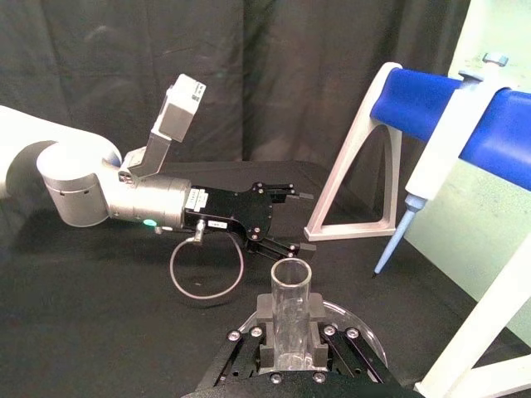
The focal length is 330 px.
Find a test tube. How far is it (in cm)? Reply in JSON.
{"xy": [290, 273], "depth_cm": 14.4}
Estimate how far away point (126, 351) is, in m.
0.329
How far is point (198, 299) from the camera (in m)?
0.398
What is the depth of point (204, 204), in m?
0.365
